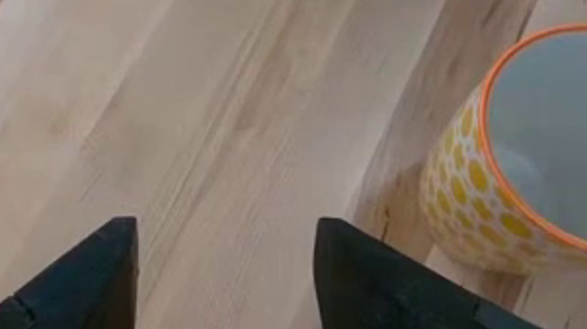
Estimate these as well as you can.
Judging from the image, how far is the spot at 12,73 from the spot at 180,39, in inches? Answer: My estimate is 3.7 inches.
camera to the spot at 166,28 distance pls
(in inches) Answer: It's about 13.5 inches away.
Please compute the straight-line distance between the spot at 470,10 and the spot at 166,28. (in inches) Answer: Estimated: 6.6 inches.
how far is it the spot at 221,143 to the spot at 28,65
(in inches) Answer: The distance is about 4.6 inches.
